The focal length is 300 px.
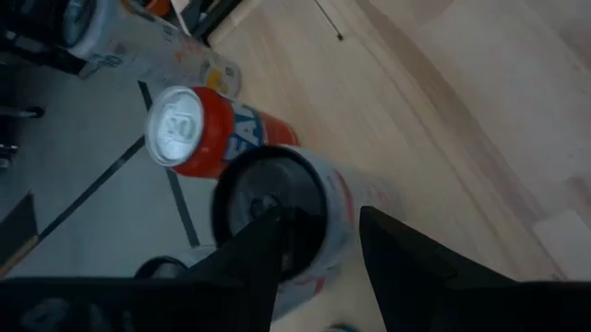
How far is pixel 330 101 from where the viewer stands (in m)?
0.28

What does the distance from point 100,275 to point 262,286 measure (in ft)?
8.46

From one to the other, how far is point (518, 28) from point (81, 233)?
2829 millimetres

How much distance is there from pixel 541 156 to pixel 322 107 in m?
0.24

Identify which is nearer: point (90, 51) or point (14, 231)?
point (90, 51)

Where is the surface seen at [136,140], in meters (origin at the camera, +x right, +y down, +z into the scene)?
(-1.136, -0.199, 2.093)

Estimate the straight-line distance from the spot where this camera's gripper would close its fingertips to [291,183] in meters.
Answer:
0.02

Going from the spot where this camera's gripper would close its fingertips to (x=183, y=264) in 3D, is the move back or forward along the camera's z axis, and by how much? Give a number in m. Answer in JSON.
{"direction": "forward", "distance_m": 0.026}

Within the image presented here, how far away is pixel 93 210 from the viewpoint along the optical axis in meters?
2.25

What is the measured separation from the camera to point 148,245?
1.90 metres

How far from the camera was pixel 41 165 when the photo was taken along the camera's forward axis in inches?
108.84

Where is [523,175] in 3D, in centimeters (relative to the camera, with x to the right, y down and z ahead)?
(24.4, 0.7, 32.0)

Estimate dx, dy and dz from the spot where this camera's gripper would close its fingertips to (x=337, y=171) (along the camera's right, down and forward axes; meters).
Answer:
(0.006, -0.018, 0.014)

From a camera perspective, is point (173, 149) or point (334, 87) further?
point (334, 87)

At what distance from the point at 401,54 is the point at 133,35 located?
0.32 m

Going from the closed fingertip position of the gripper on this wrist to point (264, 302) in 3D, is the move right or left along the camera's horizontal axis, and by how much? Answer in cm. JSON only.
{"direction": "left", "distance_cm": 1.8}

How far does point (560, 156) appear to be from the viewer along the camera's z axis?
306 millimetres

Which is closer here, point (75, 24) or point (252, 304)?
point (252, 304)

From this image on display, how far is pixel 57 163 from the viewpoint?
262.6cm

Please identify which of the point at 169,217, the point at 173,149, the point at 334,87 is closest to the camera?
the point at 173,149

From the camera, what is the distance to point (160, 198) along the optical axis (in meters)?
1.89

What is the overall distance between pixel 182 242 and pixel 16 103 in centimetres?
295.7

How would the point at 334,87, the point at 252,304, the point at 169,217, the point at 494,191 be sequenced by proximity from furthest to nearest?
the point at 169,217
the point at 494,191
the point at 334,87
the point at 252,304

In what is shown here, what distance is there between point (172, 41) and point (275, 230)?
23.0 cm

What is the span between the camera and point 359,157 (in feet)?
0.85

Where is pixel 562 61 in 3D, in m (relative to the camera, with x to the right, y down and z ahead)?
(0.281, -0.114, 0.314)

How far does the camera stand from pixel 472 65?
13.94 inches
